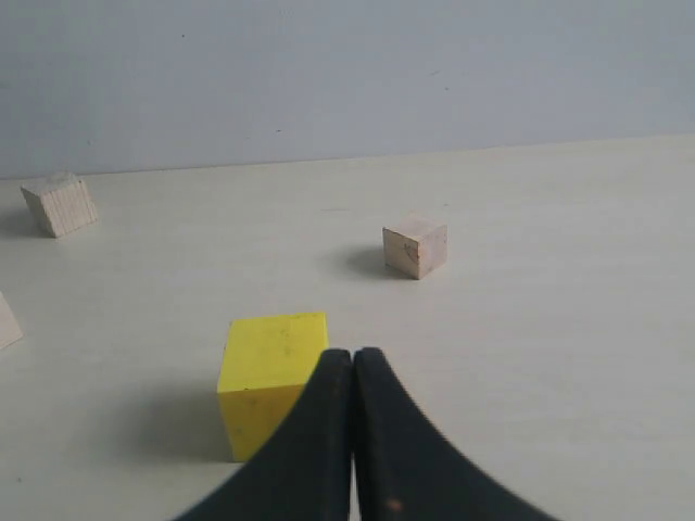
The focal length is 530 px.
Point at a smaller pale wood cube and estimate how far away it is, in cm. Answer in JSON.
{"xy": [59, 204], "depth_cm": 56.8}
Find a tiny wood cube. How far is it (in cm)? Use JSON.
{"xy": [416, 246], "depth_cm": 43.9}
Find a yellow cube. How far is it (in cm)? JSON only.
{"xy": [269, 376], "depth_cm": 29.5}
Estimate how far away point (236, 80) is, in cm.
64.7
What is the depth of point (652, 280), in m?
0.43
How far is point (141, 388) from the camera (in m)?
0.38
